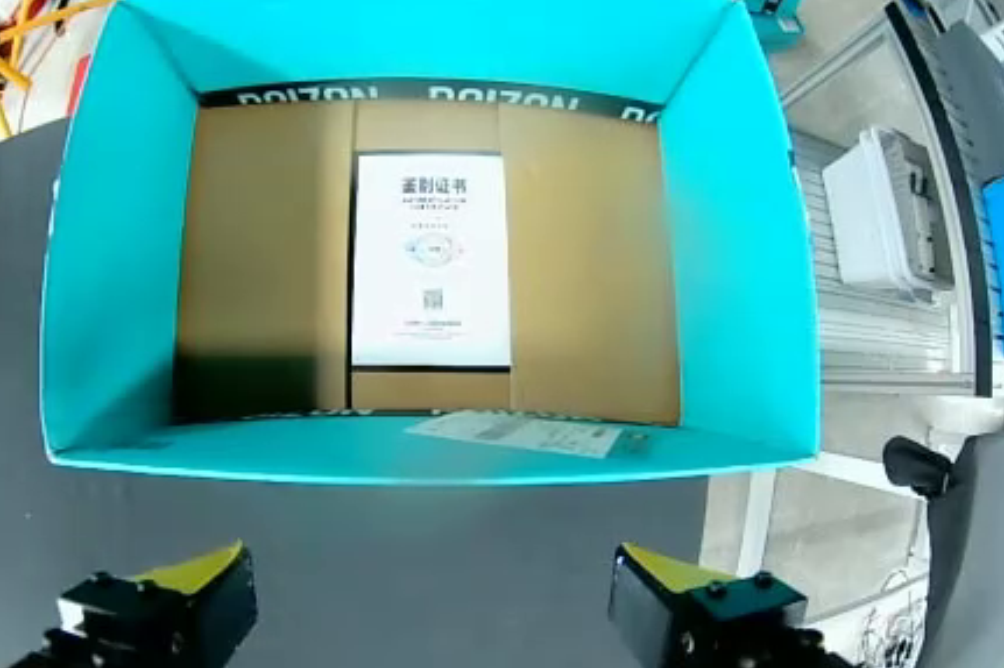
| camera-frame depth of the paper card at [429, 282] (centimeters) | 34.6 |
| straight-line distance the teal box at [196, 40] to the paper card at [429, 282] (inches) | 9.9 |
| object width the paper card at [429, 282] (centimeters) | 11.0 |
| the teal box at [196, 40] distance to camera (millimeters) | 247 |
